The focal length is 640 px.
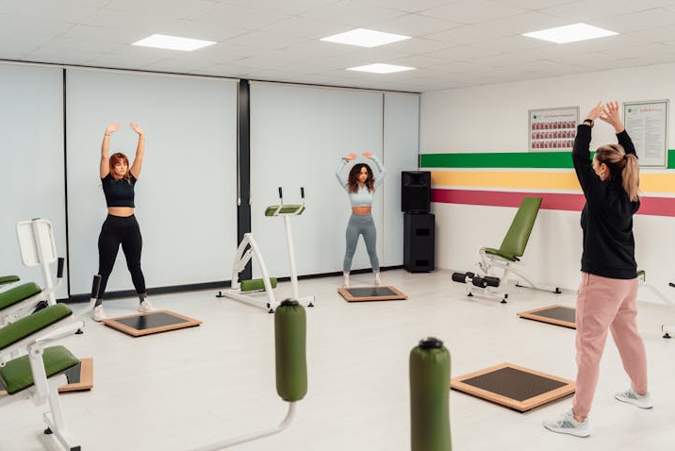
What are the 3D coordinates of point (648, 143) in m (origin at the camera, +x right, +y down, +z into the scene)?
(3.35, -0.88, 6.76)

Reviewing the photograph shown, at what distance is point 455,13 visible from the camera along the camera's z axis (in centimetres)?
454

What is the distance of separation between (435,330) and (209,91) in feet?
13.0

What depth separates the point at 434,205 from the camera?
30.7ft

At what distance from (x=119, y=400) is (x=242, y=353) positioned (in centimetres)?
119

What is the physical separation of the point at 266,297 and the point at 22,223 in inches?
116

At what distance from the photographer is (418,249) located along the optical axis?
8955 millimetres

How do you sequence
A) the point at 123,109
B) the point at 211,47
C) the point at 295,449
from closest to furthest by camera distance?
the point at 295,449
the point at 211,47
the point at 123,109

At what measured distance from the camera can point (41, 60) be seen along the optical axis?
6520 mm

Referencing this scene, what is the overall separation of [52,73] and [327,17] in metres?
3.55

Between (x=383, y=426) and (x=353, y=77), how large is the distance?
5.11 meters

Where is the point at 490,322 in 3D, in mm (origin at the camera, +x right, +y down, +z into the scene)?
(1483, 933, 6165)

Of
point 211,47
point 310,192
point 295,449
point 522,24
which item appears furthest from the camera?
point 310,192

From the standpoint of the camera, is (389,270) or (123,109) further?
(389,270)

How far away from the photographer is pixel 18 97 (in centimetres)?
659

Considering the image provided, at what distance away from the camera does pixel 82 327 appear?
5.84 meters

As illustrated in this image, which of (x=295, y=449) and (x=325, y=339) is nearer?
(x=295, y=449)

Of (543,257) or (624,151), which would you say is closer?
(624,151)

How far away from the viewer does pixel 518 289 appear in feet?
25.8

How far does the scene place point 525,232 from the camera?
7422 millimetres

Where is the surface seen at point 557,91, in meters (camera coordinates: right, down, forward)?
(2.66, -1.63, 7.59)

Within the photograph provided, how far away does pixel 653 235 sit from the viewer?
673 centimetres

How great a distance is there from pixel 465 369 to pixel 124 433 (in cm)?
238
